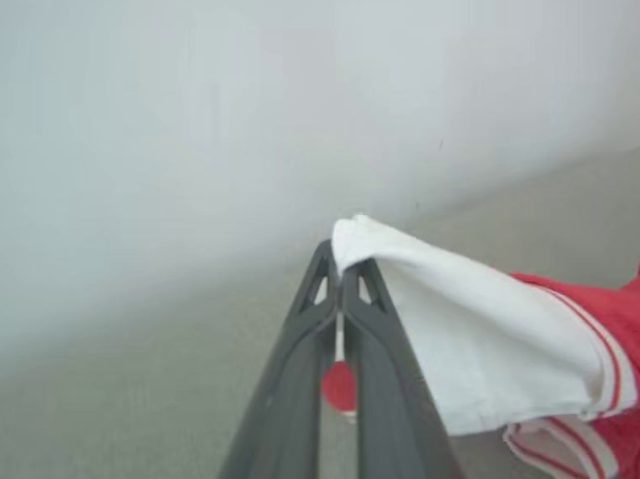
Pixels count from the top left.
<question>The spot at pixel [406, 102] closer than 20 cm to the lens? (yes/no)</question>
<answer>No</answer>
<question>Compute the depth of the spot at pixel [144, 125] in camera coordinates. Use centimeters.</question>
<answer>Roughly 36.7 cm.</answer>
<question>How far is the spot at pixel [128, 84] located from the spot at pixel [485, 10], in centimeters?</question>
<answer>It's about 35.9 cm.</answer>
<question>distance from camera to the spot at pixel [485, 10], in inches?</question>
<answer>It's roughly 15.9 in from the lens.</answer>
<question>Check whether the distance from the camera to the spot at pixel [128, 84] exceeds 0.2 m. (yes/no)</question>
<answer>Yes</answer>
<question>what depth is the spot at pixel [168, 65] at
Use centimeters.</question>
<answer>Maybe 34.3 cm.</answer>
